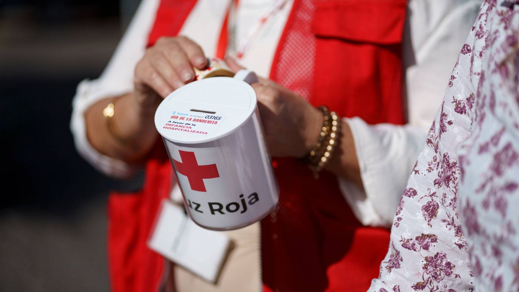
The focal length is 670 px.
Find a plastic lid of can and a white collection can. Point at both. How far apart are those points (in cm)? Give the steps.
Plastic lid of can: at (205, 110), depth ≈ 57.9 cm
White collection can: at (218, 151), depth ≈ 56.1 cm
Offset in the image plane ≈ 3.7 cm
Depth offset = 57.9 - 56.1 = 1.8 cm
Straight-line distance = √(offset in the image plane² + depth offset²) = √(3.7² + 1.8²) = 4.1 cm
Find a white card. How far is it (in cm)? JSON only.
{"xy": [188, 242], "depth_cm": 83.2}
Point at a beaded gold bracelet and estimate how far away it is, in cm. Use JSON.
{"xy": [324, 142], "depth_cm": 70.8}
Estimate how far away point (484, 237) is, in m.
0.471
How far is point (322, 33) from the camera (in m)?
0.761
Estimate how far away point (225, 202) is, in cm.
59.6
